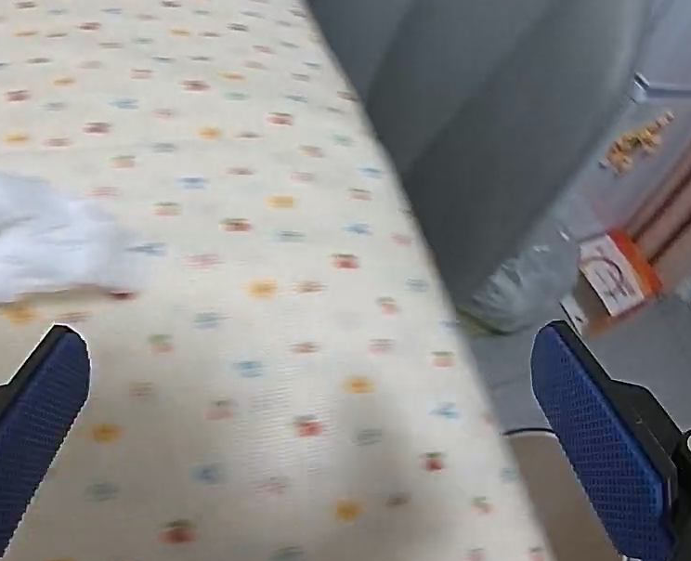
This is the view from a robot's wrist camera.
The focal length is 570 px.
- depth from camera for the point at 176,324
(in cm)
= 19.4
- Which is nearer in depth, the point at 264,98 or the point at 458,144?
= point at 264,98
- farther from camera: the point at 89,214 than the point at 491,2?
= No
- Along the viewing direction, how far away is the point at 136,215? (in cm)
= 21.4
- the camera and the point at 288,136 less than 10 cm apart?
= No
